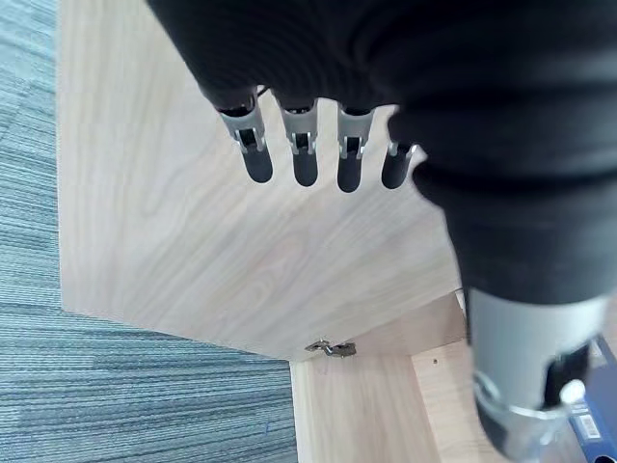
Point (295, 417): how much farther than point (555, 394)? ~18.2 inches
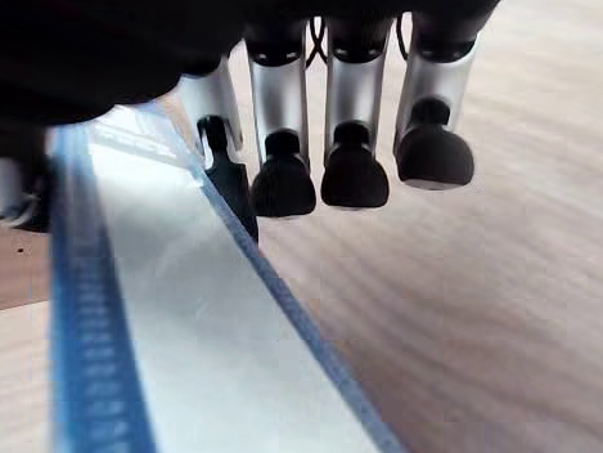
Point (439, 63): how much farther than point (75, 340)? ~2.3 inches
